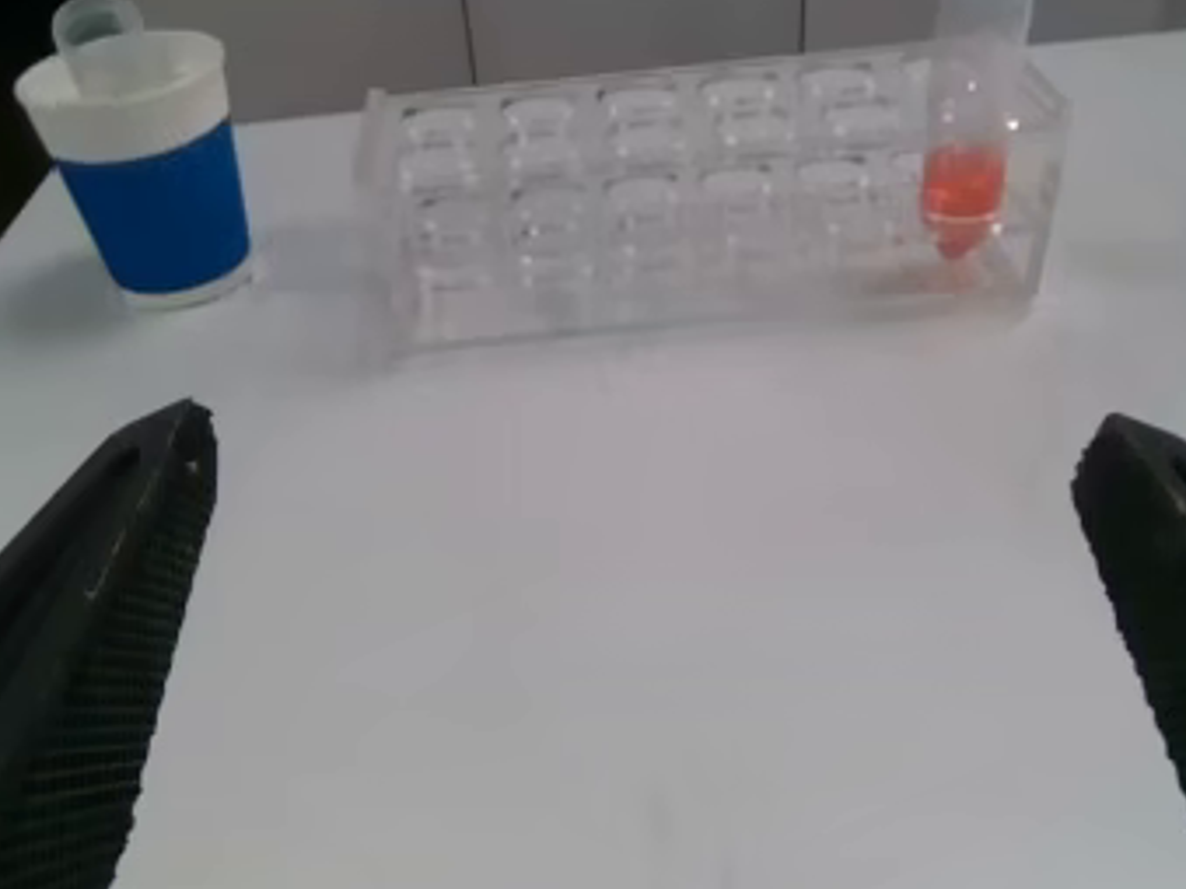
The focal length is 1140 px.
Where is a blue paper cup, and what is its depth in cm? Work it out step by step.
Position in the image: (145, 141)
Opposite edges: (63, 183), (236, 158)
Span in pixels = sqrt((236 - 63)^2 + (183 - 158)^2) = 175 px
True span: about 6.6 cm
Distance from the camera = focal length * true span / span in pixels = 1140 * 6.6 / 175 = 43.0 cm
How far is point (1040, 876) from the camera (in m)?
0.243
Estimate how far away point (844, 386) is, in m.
0.382
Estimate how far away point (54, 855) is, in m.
0.081
